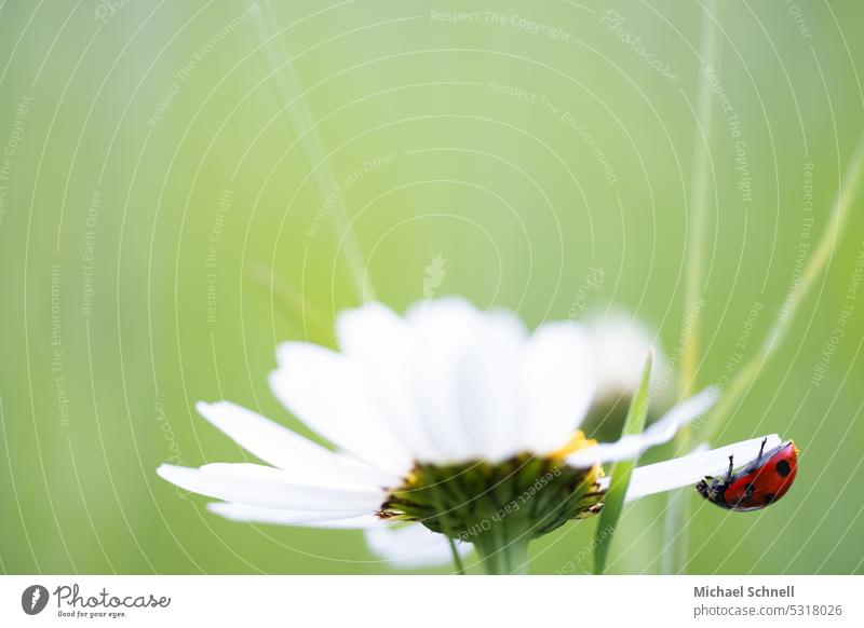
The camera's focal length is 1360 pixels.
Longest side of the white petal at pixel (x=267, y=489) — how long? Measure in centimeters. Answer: about 1.5 cm
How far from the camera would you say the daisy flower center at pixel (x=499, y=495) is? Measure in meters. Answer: about 0.086 m
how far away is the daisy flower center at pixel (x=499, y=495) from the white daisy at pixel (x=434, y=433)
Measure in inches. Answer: about 0.2 in
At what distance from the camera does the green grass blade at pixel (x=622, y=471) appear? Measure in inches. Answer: about 3.4 in
